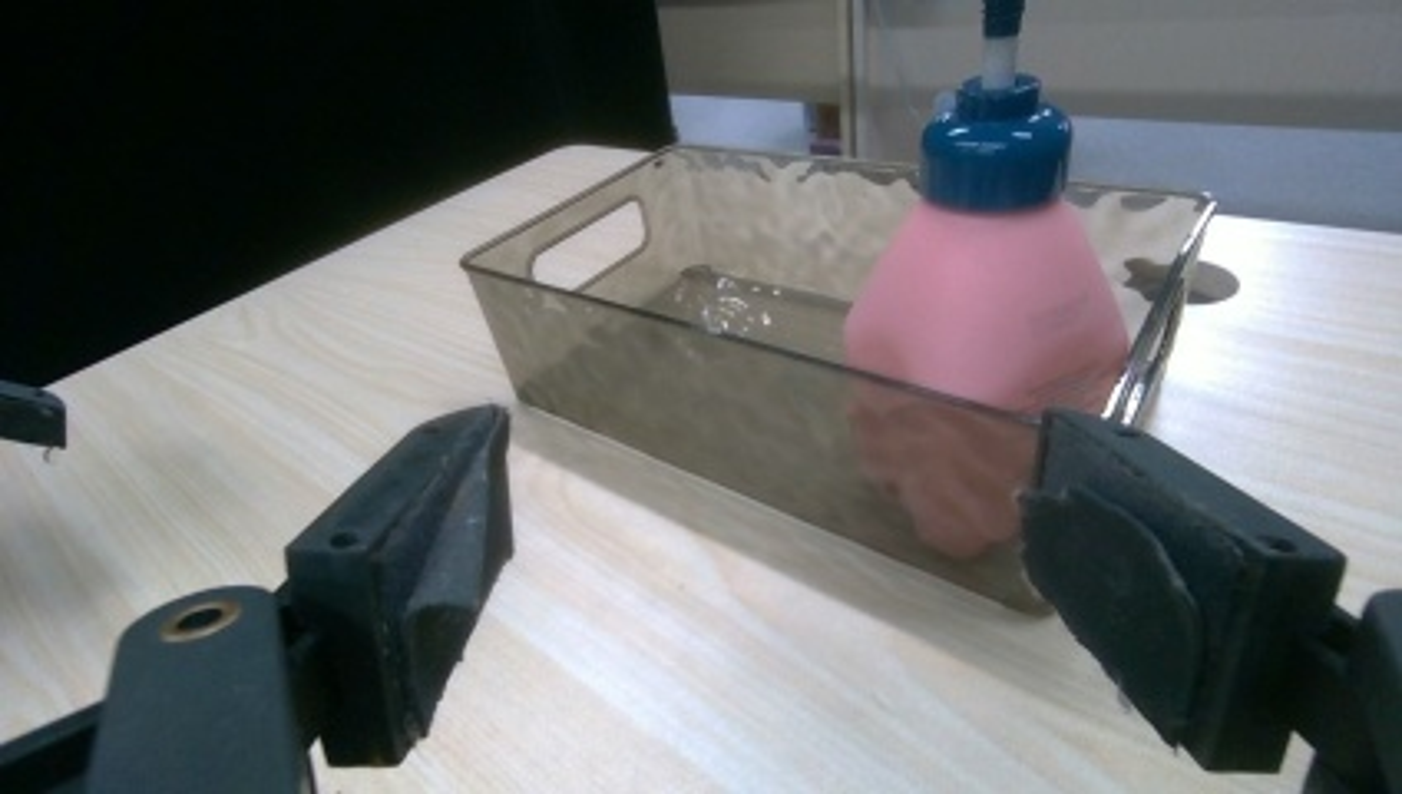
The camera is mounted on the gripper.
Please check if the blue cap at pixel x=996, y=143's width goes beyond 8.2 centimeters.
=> no
